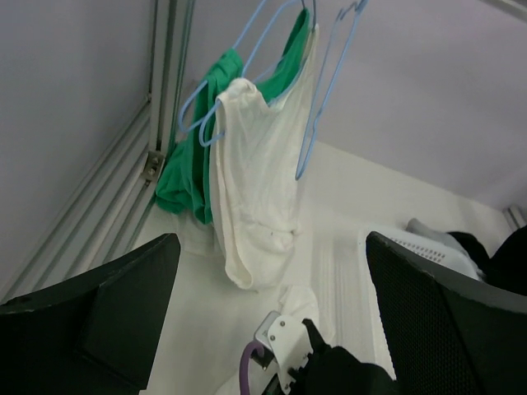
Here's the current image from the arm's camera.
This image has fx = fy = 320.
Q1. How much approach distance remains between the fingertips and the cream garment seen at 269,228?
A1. 25.7 cm.

